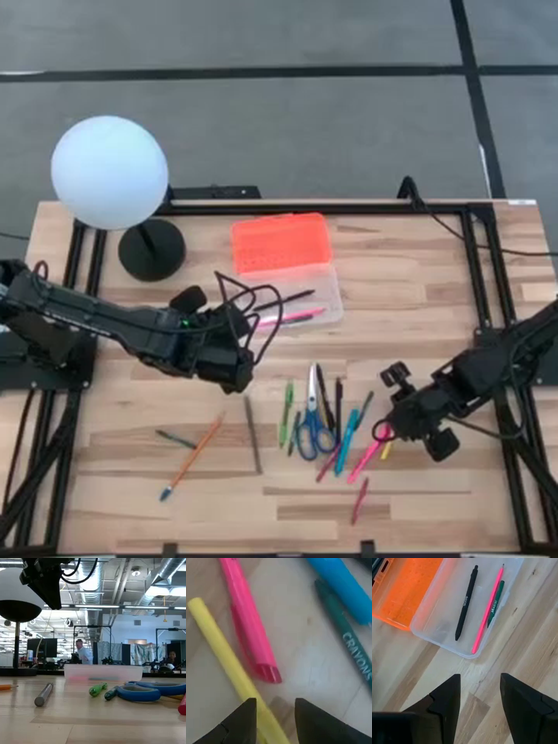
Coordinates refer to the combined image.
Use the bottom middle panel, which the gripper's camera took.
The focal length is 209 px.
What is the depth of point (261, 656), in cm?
11.6
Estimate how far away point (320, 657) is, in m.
0.129
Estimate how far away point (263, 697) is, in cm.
12.5
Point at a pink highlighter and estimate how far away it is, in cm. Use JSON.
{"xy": [245, 615], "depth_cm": 11.7}
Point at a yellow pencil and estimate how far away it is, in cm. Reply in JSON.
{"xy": [236, 675], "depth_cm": 11.9}
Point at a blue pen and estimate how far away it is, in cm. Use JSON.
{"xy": [342, 583], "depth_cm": 12.0}
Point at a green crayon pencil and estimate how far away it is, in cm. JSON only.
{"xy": [358, 663], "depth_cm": 12.7}
